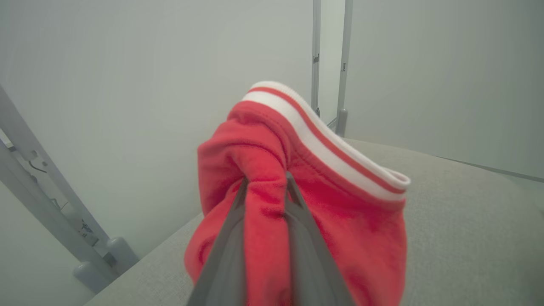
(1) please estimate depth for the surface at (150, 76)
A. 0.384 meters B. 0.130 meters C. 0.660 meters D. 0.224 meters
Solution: A.
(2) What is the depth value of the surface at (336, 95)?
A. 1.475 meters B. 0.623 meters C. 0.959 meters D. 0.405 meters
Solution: C.
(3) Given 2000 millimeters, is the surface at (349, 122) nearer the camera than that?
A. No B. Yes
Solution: B.
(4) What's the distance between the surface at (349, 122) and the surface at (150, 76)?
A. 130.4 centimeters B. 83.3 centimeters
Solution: B.
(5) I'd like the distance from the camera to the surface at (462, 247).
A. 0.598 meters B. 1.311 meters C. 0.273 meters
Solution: C.
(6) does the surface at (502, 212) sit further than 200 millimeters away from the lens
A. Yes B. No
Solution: A.
